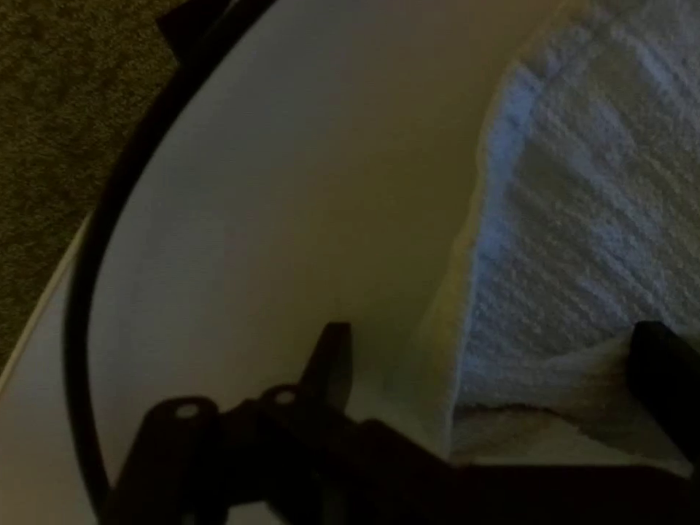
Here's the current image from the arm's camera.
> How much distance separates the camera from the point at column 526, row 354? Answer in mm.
158 mm
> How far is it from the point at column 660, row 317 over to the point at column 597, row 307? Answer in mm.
21 mm
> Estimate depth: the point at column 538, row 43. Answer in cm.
14.3 cm
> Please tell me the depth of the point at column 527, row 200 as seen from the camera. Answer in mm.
151 mm
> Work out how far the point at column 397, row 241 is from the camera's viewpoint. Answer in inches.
6.2 in
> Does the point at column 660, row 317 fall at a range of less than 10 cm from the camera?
no
